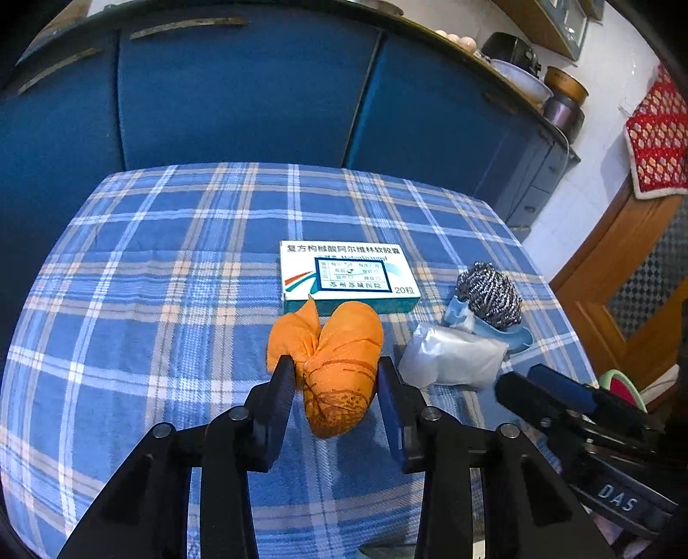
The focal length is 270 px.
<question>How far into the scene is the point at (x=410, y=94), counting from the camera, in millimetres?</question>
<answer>369 millimetres</answer>
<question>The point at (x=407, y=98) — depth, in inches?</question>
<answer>14.7 inches</answer>
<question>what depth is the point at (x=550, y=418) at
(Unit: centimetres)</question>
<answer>8.4 centimetres</answer>
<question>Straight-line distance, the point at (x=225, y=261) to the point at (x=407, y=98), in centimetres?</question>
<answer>43.6 centimetres</answer>
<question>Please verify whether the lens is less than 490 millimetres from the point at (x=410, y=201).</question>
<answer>Yes</answer>
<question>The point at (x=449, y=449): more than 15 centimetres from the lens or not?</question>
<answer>No</answer>
